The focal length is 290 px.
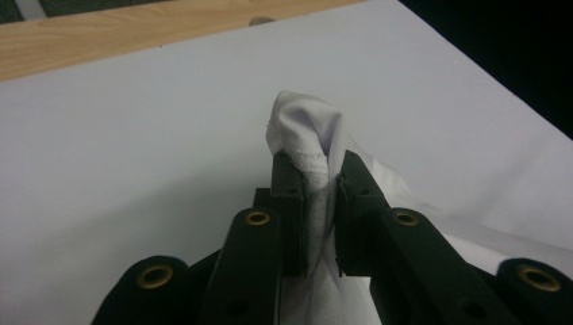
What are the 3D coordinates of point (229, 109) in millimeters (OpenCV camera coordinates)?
(-53, -49, 268)

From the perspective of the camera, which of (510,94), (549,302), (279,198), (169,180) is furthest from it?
(510,94)

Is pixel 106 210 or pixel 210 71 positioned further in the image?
pixel 210 71

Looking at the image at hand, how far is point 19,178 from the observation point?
0.192 m

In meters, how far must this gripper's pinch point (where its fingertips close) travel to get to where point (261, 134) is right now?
0.155

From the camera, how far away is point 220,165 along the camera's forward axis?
23.5 cm

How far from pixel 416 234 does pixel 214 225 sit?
16.6 cm

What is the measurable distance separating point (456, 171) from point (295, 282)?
0.913 feet

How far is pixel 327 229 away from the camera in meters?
0.092

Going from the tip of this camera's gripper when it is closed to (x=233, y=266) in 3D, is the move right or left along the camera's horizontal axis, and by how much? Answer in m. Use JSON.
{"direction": "left", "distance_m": 0.020}

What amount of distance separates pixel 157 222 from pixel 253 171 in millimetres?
80

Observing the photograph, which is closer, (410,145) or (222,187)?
(222,187)

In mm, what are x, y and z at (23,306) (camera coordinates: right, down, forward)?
(-142, 78, 158)

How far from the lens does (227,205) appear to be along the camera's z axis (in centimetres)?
21.9

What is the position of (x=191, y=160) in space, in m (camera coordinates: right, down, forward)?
(-0.075, -0.002, 0.230)

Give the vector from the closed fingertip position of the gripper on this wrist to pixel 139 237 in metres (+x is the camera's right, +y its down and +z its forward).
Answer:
(-0.106, 0.041, 0.078)

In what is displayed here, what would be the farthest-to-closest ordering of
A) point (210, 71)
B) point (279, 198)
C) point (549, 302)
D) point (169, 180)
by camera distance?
point (210, 71), point (169, 180), point (279, 198), point (549, 302)

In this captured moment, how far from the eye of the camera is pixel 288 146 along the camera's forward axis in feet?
0.338

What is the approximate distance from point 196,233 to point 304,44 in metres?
0.257

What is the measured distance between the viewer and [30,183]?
0.192 metres

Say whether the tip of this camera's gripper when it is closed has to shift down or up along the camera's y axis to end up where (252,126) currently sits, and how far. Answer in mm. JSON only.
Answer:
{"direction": "up", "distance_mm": 40}

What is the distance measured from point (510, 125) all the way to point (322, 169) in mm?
394

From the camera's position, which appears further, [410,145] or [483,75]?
[483,75]

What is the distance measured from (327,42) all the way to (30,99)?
304 mm

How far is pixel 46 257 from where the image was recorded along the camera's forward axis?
6.78 inches

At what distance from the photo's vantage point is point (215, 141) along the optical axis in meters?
0.245

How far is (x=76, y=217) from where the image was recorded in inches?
7.39
